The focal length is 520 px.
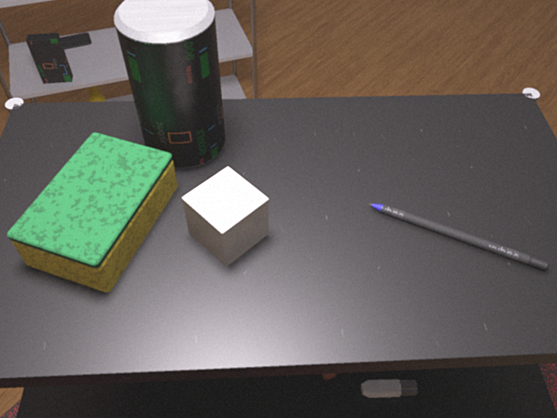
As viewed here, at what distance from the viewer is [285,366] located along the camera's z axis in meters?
0.322

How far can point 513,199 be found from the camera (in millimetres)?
406

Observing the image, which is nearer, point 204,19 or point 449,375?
point 204,19

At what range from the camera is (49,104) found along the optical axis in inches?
18.40

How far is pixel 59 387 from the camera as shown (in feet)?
1.547

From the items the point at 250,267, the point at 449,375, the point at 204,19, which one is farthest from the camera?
the point at 449,375

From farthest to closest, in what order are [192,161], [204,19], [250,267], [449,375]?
[449,375] → [192,161] → [250,267] → [204,19]

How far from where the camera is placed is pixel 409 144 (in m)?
0.443

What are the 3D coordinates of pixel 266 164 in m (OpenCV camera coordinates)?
(-0.010, -0.037, 0.426)

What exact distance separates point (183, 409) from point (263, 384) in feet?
0.242

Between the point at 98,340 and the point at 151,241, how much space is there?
0.258 ft

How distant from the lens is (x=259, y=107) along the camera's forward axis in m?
0.470

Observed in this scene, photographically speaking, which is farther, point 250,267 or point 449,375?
point 449,375

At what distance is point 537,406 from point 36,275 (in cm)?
43.1

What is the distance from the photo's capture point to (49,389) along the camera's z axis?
0.470 m

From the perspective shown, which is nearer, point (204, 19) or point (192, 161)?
point (204, 19)

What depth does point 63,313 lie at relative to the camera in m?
0.340

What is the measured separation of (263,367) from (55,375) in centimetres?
12.4

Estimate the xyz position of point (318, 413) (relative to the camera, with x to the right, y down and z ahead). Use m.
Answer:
(0.035, 0.179, 0.461)

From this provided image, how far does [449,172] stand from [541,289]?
0.115 m

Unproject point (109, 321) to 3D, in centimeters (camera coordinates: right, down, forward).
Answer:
(-10.8, 7.2, 33.7)

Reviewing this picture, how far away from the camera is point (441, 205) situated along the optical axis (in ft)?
1.317

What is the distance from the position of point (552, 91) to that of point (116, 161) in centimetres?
237.5
